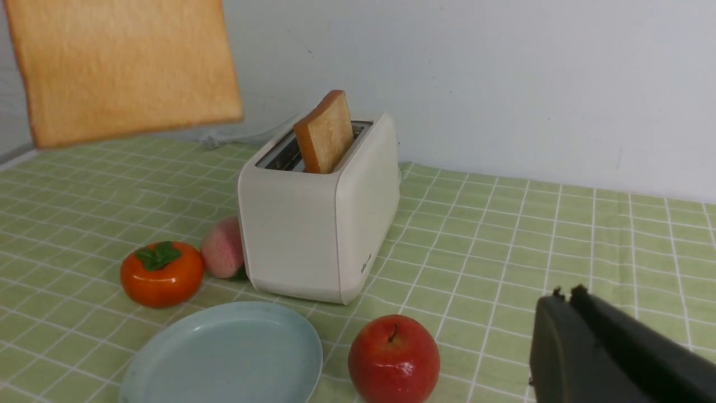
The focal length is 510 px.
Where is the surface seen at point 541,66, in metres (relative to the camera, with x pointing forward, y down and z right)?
(0.715, -0.203, 0.243)

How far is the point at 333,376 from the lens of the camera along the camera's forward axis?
490mm

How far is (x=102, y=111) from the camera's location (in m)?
0.280

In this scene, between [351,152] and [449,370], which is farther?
[351,152]

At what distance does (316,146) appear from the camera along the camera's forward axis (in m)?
0.507

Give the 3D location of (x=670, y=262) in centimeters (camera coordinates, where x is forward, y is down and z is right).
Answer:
(61.1, 6.2, 36.2)

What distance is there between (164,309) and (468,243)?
0.383 metres

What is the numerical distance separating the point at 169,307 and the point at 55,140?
1.168 feet

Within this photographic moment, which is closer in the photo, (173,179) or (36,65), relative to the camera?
(36,65)

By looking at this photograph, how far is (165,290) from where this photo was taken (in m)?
0.563

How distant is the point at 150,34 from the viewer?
0.935 feet

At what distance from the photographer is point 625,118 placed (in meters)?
0.709

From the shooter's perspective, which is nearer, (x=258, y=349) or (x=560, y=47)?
(x=258, y=349)

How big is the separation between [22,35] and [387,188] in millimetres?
431

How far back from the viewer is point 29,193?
87.1 cm

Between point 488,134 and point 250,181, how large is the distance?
17.06 inches

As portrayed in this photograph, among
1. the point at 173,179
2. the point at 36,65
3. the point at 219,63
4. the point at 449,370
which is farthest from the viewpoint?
the point at 173,179

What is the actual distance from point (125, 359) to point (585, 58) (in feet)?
2.203

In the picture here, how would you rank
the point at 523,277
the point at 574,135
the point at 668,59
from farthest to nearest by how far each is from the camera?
the point at 574,135 → the point at 668,59 → the point at 523,277

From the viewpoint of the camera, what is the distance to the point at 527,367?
49.1cm

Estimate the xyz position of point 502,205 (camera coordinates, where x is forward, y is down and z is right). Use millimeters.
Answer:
(750, -8, 198)

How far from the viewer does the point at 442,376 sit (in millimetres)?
487

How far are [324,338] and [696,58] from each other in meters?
0.572
